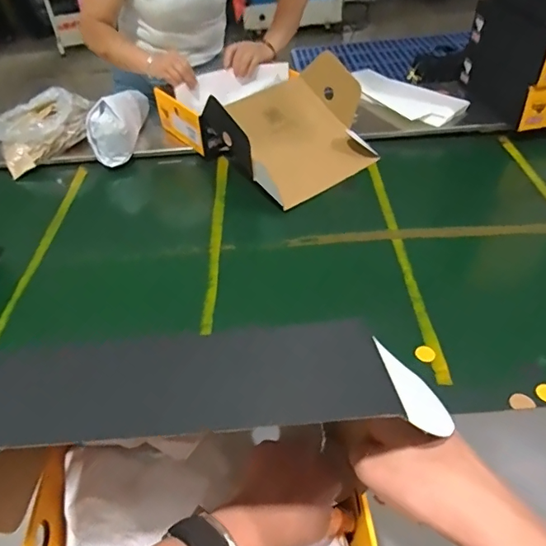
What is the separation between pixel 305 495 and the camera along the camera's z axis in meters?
0.407

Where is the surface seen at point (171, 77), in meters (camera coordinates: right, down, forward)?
(-0.248, -0.478, 1.170)

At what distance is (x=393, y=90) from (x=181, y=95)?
0.577 meters

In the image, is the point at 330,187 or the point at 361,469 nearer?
the point at 361,469

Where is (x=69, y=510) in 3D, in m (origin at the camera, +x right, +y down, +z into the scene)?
(-0.202, 0.237, 0.477)

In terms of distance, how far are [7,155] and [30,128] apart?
3.46 inches

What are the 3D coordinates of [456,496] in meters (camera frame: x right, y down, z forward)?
(0.102, 0.124, 0.266)

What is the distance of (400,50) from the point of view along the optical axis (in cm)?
193.5

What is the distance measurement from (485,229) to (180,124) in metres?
0.736

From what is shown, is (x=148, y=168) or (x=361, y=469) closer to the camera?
(x=361, y=469)

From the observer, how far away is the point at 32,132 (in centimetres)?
120.3

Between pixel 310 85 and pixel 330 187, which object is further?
pixel 310 85

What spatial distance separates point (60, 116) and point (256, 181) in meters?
0.584

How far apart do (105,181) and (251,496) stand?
995 mm

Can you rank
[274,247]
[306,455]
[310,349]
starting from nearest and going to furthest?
[310,349], [306,455], [274,247]

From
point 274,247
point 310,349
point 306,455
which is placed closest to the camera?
point 310,349

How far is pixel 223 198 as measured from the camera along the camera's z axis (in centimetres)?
106.2

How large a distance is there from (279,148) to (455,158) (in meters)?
0.486

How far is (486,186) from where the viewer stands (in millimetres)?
1226

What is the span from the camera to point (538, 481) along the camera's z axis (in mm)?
575

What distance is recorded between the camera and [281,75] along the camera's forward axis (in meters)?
1.191

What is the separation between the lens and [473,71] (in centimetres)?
129.8

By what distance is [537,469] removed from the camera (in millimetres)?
580
